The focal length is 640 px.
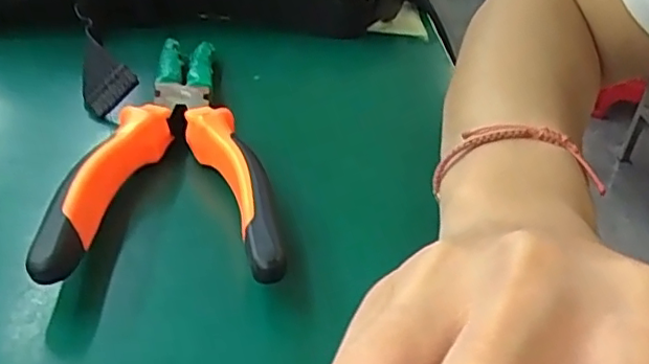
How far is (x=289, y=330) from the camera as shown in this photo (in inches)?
8.51

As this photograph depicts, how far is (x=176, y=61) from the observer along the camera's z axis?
1.109 ft

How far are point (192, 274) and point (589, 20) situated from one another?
23.2cm

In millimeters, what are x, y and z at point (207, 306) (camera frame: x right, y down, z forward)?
(-40, 43, 220)

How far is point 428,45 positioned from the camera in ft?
1.471

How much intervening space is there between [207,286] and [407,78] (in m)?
0.266

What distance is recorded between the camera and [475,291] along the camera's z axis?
14.2cm

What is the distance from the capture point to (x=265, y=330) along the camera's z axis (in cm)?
21.6

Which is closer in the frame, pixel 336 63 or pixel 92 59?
pixel 92 59

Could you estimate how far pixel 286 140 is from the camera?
1.405ft

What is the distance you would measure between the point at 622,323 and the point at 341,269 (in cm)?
40.0

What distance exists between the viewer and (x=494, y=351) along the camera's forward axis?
124 mm

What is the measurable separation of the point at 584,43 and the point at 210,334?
232 mm

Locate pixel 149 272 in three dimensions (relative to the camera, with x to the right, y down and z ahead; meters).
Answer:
(-0.062, 0.032, 0.228)

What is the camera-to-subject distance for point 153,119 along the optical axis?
27.1 centimetres

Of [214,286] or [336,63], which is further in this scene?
[336,63]

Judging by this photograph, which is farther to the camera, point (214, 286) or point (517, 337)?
point (214, 286)

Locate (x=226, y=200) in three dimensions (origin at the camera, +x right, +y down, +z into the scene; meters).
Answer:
(-0.042, 0.008, 0.275)

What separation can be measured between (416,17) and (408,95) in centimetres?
5.9

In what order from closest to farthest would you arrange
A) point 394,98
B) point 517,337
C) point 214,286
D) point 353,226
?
1. point 517,337
2. point 214,286
3. point 394,98
4. point 353,226

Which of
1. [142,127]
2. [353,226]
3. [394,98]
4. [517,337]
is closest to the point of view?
[517,337]

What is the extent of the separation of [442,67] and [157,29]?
0.654 feet

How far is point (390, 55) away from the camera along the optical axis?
43.6 centimetres
